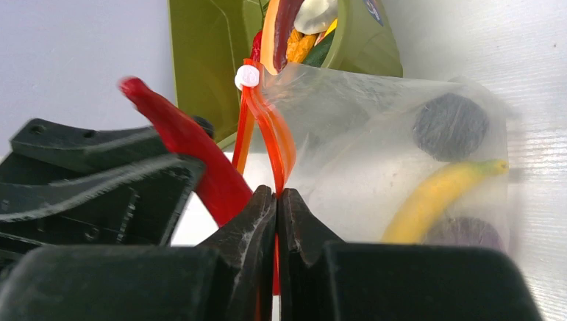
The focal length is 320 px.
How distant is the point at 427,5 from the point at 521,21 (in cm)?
10.2

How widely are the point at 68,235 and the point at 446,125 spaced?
1.115ft

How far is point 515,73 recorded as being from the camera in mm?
306

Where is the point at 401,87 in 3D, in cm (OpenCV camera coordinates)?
(13.2, -8.2, 35.2)

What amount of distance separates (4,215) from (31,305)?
0.162 metres

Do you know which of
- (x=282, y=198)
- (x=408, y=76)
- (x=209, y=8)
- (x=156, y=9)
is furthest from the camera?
(x=156, y=9)

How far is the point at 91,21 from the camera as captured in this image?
0.666m

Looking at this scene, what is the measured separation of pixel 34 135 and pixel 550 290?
411mm

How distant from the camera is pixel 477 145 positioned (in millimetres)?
320

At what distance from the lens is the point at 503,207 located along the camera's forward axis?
1.001 feet

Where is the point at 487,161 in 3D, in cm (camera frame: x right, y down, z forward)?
(20.4, 0.1, 31.5)

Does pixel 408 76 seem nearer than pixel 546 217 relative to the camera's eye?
No

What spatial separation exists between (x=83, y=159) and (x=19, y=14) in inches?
24.97

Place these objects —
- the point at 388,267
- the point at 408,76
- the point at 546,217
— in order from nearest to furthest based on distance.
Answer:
1. the point at 388,267
2. the point at 546,217
3. the point at 408,76

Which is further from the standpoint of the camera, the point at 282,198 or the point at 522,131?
the point at 522,131

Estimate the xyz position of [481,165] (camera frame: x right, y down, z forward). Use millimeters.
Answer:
(198, 5, 316)

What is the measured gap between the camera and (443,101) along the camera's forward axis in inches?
13.33

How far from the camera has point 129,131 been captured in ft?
0.564

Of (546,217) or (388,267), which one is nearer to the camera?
(388,267)

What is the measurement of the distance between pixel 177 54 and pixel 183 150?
1.204ft

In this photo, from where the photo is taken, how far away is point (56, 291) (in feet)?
0.103

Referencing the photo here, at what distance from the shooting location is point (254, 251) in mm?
76

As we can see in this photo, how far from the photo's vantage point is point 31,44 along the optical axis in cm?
60.0
